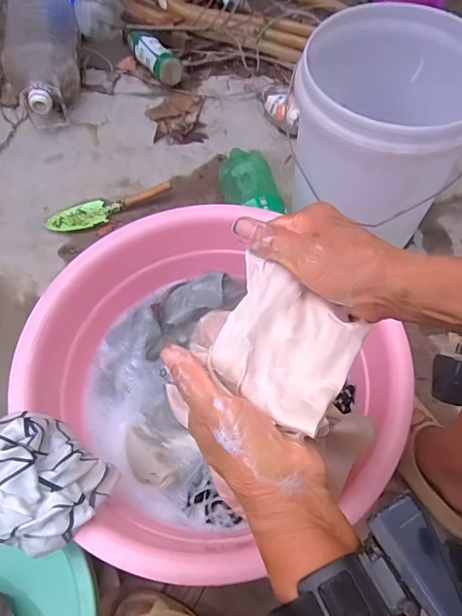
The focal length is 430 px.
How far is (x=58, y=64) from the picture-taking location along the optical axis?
965mm

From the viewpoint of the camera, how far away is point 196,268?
70.0 cm

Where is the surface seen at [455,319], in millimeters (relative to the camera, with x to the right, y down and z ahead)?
(146, 7, 277)

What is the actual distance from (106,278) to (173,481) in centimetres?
29.9

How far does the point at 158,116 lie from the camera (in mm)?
1031

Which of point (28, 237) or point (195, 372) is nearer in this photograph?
point (195, 372)

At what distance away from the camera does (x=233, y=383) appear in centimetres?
28.9

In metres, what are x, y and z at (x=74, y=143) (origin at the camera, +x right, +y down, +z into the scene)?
(-0.353, -0.370, 0.995)

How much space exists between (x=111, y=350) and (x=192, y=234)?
0.717ft

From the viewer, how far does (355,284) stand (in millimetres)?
281

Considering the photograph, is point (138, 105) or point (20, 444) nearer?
point (20, 444)

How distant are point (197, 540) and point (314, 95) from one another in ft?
1.91

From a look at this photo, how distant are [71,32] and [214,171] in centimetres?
51.0

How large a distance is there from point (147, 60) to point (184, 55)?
0.12 m

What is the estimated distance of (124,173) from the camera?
950 mm

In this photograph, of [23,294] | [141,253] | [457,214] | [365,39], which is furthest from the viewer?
[457,214]

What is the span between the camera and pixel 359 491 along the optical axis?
47.6 cm

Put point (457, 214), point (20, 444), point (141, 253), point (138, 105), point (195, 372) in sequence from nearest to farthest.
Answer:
point (195, 372), point (20, 444), point (141, 253), point (457, 214), point (138, 105)

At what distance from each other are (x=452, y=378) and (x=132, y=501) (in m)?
0.44

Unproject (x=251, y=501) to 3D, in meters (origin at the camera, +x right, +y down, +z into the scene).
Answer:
(0.012, 0.115, 0.252)

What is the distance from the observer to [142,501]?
1.821 feet

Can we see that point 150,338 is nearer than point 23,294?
Yes

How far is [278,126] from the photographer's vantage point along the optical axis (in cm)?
99.7
